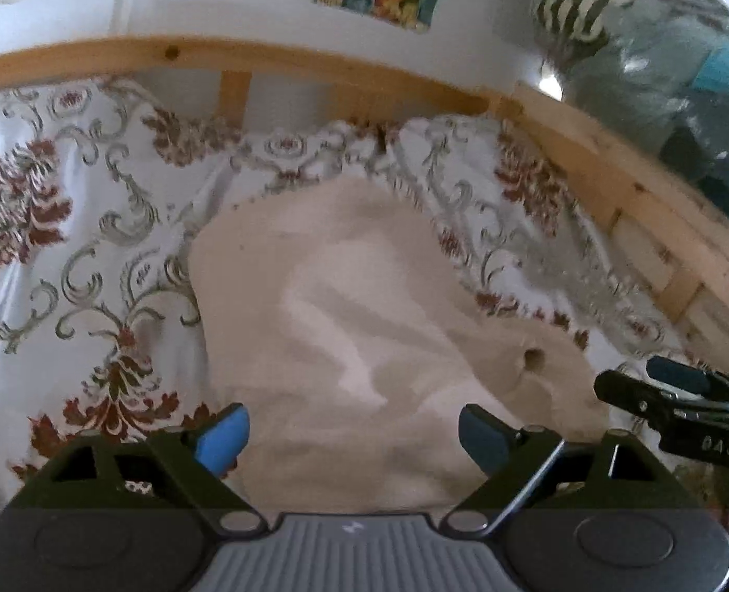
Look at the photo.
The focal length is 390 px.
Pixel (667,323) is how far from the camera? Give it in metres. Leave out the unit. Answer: 0.400
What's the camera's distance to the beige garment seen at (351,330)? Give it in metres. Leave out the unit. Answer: 0.230
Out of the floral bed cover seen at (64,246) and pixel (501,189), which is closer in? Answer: floral bed cover seen at (64,246)
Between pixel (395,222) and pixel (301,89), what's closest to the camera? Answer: pixel (395,222)
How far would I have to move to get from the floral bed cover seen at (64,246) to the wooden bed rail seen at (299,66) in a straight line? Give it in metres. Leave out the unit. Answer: 0.442
